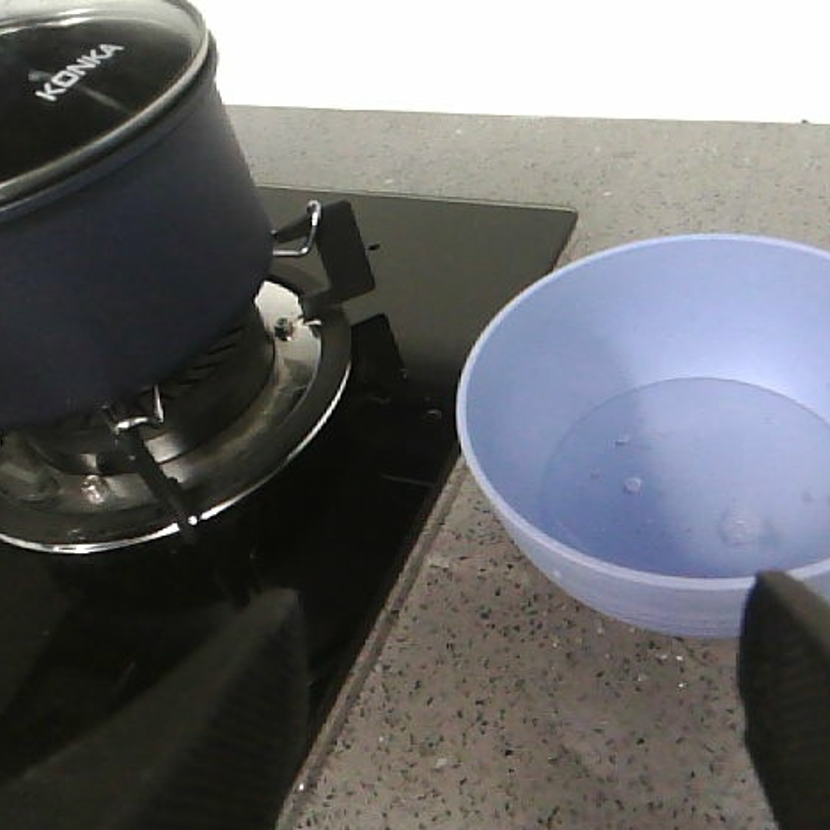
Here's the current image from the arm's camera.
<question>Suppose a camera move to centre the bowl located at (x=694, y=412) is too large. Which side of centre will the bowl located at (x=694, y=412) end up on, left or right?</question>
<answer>Left</answer>
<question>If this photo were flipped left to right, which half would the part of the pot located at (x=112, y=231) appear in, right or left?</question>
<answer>Right</answer>
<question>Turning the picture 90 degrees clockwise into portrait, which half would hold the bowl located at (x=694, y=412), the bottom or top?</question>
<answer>Bottom</answer>
